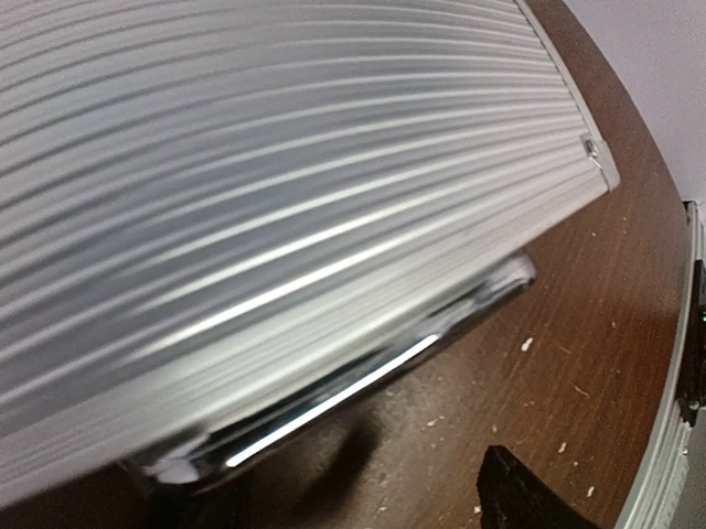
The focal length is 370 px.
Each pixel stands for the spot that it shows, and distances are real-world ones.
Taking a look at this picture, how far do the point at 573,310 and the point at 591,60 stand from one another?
279 millimetres

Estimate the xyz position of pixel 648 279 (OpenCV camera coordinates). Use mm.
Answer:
(230, 3, 239)

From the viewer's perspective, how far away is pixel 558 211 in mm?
79

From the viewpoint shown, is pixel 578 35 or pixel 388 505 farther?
pixel 578 35

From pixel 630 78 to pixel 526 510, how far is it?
46.3 cm

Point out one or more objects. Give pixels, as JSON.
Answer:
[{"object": "chrome bar", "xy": [331, 402]}, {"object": "lid", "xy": [276, 165]}]

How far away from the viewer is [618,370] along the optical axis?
19.5cm

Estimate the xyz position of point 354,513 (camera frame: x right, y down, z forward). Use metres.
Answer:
(-0.003, 0.080, 0.108)

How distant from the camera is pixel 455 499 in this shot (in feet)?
0.414

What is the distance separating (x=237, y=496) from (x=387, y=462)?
0.055 metres

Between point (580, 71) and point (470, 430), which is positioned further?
point (580, 71)

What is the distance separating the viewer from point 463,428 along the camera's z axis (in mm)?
133

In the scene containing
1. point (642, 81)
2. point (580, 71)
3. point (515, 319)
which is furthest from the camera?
point (642, 81)

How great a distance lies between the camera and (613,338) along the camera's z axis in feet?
0.645

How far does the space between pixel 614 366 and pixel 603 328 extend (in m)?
0.028

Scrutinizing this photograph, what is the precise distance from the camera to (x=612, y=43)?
0.300m

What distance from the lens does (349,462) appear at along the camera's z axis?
0.111m

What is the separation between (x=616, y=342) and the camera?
19.7 centimetres
